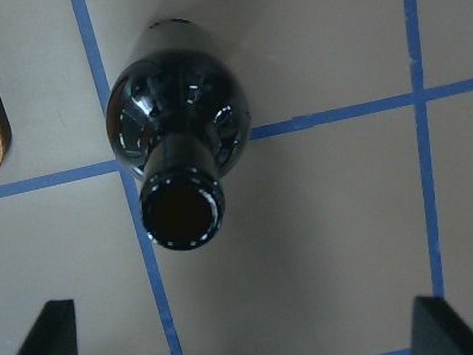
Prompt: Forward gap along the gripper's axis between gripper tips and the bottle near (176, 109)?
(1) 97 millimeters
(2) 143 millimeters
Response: 1

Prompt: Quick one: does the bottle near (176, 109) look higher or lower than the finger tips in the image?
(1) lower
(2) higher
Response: 2

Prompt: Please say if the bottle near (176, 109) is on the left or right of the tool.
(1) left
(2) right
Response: 1

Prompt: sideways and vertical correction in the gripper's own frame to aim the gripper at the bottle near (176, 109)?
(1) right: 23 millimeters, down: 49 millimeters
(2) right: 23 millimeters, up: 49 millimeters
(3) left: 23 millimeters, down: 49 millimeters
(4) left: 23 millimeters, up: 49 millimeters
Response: 4

